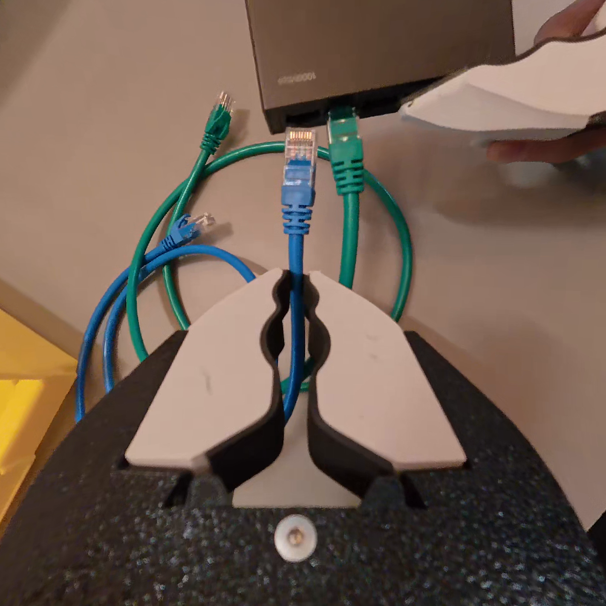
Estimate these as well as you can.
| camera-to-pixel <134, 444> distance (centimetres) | 6.5 |
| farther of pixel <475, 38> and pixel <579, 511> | pixel <579, 511> |
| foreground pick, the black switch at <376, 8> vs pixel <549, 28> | black switch at <376, 8> |
